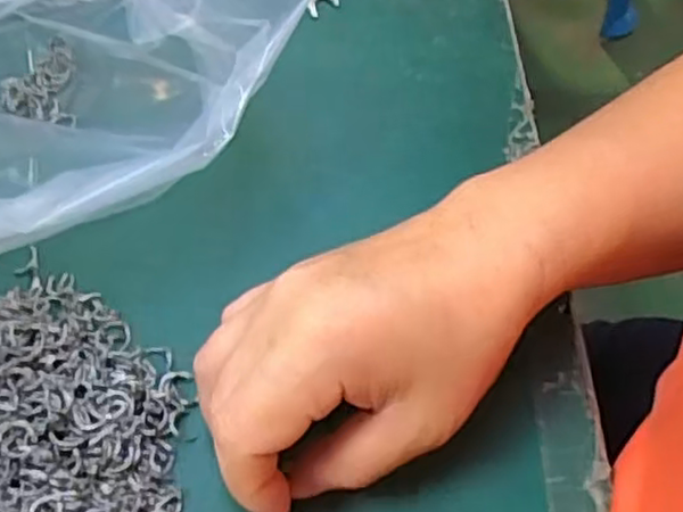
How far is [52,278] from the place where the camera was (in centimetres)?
31.9

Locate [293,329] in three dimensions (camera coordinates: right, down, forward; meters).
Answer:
(-0.014, 0.021, 0.228)

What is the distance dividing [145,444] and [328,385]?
0.096 meters

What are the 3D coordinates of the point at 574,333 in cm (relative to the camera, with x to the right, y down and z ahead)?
(9.5, 3.1, 31.8)

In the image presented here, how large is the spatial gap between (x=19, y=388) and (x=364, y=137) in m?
0.189

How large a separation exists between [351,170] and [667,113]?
0.447ft

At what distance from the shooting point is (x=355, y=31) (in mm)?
409

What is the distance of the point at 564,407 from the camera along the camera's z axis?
0.306 m

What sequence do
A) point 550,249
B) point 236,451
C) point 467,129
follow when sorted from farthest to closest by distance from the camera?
point 467,129
point 550,249
point 236,451

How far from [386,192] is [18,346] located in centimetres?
16.7

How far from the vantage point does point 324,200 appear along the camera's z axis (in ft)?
1.155

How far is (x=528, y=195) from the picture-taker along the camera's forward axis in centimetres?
26.3

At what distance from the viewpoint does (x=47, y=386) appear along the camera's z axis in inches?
10.99

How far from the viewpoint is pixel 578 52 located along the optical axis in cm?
136.4

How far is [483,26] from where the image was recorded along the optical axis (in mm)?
417

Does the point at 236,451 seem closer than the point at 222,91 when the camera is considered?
Yes

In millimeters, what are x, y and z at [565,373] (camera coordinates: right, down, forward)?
(89, 47, 311)

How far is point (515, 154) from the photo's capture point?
371 millimetres

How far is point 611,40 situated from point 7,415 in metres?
1.313

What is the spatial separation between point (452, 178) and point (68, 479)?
20.7 centimetres

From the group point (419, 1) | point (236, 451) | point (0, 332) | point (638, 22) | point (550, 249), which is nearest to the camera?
point (236, 451)

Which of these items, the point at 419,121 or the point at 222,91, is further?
the point at 419,121

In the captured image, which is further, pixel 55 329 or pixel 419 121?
pixel 419 121
